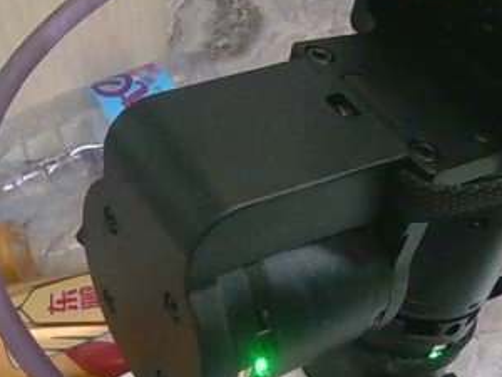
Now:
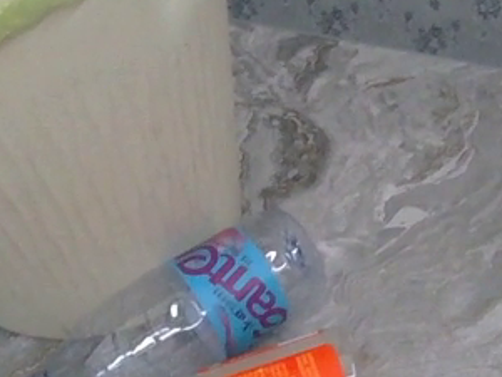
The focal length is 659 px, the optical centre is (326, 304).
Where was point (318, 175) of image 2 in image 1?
[247, 46]
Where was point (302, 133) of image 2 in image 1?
[237, 8]
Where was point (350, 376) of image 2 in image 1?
hidden
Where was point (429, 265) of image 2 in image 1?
hidden
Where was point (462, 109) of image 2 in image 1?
hidden
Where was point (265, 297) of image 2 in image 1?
hidden
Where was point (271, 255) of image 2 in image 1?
hidden
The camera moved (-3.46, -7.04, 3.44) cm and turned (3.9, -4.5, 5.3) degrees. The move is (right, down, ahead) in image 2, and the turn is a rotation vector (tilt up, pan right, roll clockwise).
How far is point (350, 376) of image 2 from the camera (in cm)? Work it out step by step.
In image 1: hidden, so can't triangulate
Depth ≈ 42.1 cm
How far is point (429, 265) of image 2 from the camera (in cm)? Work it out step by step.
In image 1: hidden, so can't triangulate
Depth ≈ 47.9 cm
